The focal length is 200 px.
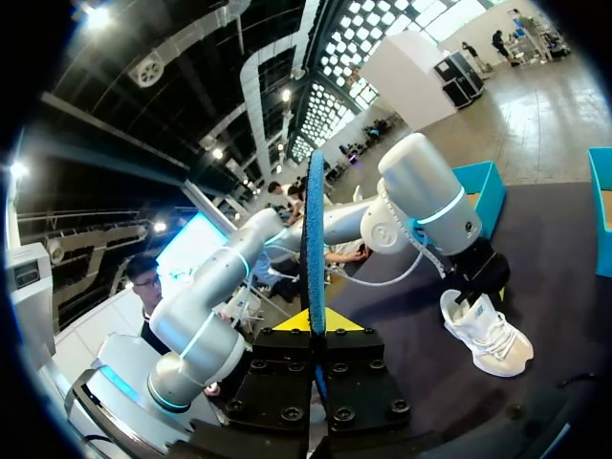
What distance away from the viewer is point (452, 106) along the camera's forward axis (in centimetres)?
368.7

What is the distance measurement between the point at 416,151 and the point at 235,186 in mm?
8073

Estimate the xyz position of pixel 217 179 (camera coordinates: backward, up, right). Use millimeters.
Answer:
(-6911, 2170, -3975)

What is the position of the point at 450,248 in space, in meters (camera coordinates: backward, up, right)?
(-0.263, -0.020, 0.202)

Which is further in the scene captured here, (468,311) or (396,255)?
(396,255)

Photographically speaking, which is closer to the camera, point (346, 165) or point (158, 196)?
point (158, 196)

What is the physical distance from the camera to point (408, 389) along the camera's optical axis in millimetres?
356

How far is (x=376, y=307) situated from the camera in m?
0.709

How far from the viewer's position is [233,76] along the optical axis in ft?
12.376

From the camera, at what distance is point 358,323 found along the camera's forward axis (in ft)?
2.343

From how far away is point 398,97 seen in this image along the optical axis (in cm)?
444.2

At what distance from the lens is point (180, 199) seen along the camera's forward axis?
19.295ft

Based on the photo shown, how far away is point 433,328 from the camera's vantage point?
1.471 ft

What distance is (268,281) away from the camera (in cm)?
325.4

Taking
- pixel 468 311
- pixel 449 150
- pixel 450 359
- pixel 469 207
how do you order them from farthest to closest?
pixel 449 150 > pixel 450 359 > pixel 468 311 > pixel 469 207

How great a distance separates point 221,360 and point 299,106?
8494mm

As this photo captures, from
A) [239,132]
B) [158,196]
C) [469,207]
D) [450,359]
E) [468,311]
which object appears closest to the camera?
[469,207]

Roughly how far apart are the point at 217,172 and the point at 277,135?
278.5 centimetres

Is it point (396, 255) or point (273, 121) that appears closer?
point (396, 255)

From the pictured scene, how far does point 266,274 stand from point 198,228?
67.57 inches

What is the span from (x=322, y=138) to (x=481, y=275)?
8.108 m

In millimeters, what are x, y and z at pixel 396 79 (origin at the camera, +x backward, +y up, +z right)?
(-4008, 4257, 2098)

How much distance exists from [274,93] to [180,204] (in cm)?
512.2
